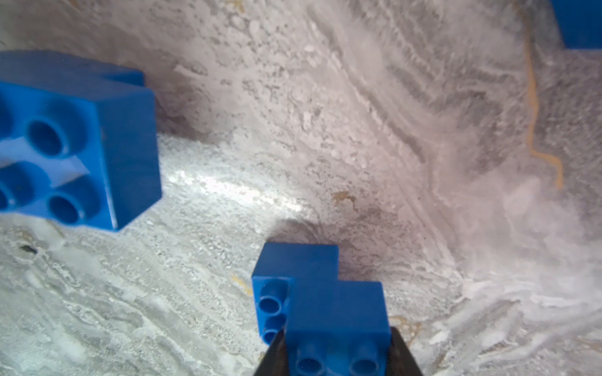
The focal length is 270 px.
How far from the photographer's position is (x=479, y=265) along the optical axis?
0.351 ft

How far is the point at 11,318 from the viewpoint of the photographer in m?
0.17

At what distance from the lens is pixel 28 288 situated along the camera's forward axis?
153 millimetres

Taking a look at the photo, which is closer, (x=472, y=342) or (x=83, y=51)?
(x=83, y=51)

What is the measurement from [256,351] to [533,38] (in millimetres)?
173

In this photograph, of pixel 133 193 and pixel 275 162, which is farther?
pixel 275 162

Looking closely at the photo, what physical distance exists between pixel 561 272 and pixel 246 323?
0.15m

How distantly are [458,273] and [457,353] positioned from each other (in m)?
0.05

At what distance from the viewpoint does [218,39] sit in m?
0.09

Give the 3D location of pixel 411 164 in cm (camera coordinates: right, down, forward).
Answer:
(4.0, -0.8, 9.5)

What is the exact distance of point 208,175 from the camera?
110 mm

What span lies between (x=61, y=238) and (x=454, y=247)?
17.2 centimetres

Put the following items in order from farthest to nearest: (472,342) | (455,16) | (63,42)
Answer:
(472,342) > (63,42) > (455,16)

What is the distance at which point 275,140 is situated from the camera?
10.0cm

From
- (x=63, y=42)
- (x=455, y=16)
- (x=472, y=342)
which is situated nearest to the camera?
(x=455, y=16)

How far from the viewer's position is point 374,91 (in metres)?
0.09

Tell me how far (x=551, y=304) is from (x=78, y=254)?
0.22m

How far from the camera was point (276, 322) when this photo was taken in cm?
10.6

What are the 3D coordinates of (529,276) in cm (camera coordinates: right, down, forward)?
(9.8, 3.5, 10.5)

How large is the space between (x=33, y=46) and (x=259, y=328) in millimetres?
119

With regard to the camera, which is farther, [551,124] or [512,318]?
[512,318]

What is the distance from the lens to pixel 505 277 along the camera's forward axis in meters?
0.11

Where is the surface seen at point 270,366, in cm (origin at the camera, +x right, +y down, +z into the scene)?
(-0.8, 4.7, 7.9)
